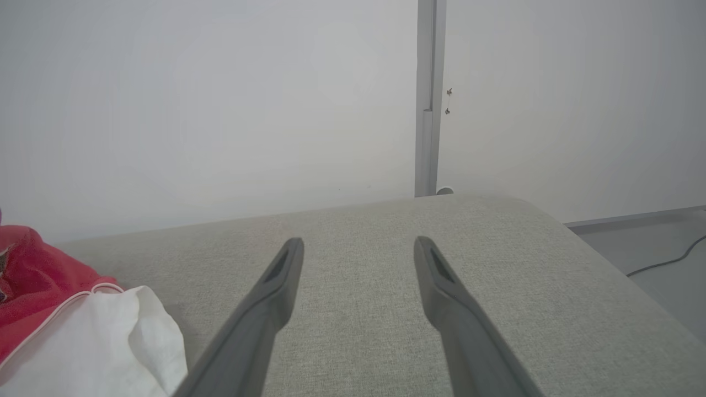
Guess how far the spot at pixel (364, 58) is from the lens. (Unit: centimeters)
49.5 cm from the camera.

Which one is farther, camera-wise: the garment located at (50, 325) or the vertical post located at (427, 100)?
The vertical post sits farther back.

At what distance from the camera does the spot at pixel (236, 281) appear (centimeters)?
29.4 cm, roughly.

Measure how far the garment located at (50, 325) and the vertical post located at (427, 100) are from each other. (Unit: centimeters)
The distance is about 60.9 cm.

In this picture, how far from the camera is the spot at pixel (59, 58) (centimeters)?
I'd say 42.8 cm.

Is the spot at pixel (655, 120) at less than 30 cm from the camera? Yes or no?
No.

